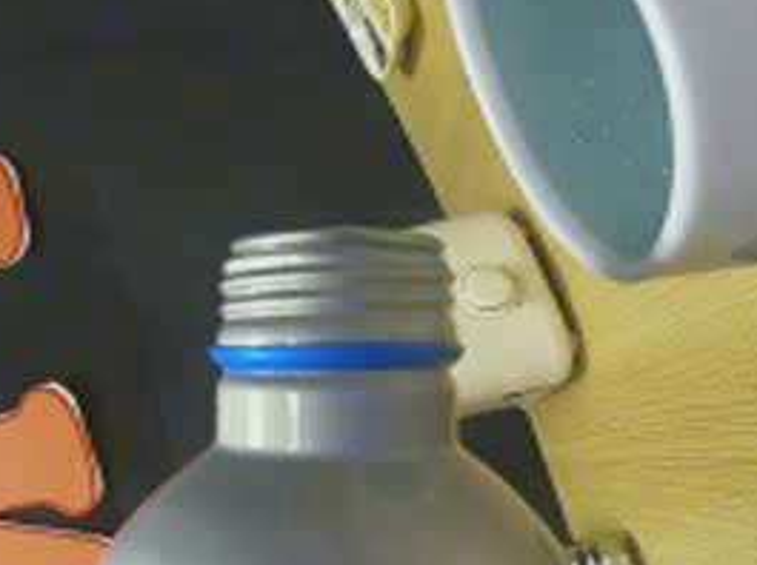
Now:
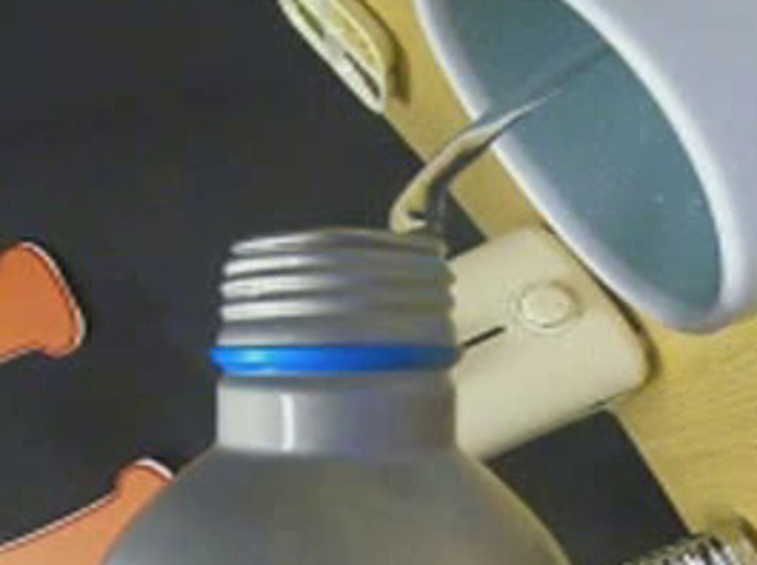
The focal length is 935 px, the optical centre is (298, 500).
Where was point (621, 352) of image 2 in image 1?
[550, 345]
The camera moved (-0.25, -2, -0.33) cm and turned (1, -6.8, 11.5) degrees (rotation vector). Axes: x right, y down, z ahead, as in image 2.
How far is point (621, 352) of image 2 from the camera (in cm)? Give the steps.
Same point in image 1: (550, 345)
Lens distortion: too large to triangulate
Estimated depth: about 45.6 cm
